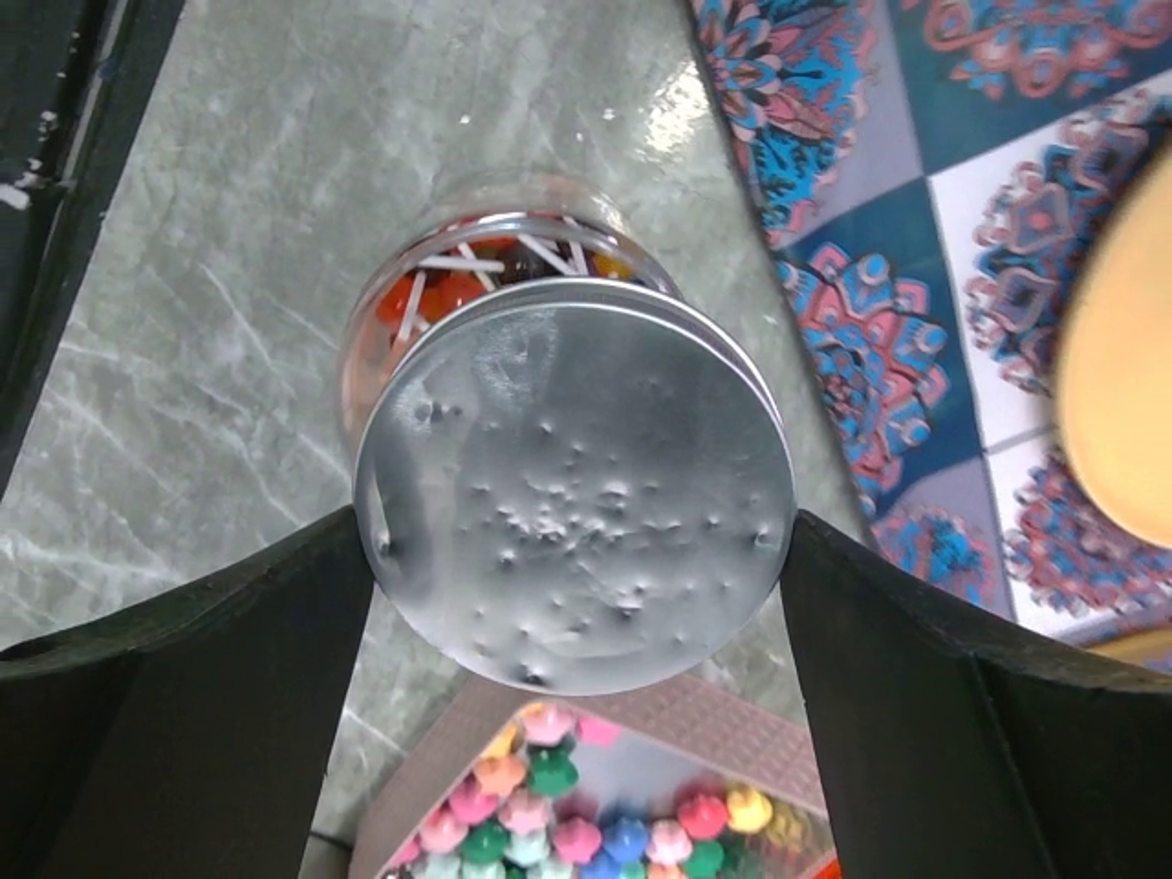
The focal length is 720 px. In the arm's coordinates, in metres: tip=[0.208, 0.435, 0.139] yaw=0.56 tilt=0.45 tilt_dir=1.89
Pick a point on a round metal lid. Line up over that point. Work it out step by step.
Round metal lid: pixel (575, 480)
Where the gripper would land: (574, 525)
Gap right in the picture ≈ -0.001 m
Gap up in the picture ≈ 0.016 m
Picture right, in the arm's axes = (cos(yaw), sin(yaw)) = (cos(0.56), sin(0.56)) = (0.847, 0.531)
Picture up, in the arm's axes = (-sin(yaw), cos(yaw)) = (-0.531, 0.847)
Move = gap right × picture right + gap up × picture up = -0.001 × (0.847, 0.531) + 0.016 × (-0.531, 0.847) = (-0.009, 0.013) m
New position = tip + move = (0.208, 0.435) + (-0.009, 0.013) = (0.199, 0.448) m
Length of the move = √((-0.009)² + 0.013²) = 0.016 m
Lined up to begin with (within 0.02 m)? 0.016 < 0.02, so yes
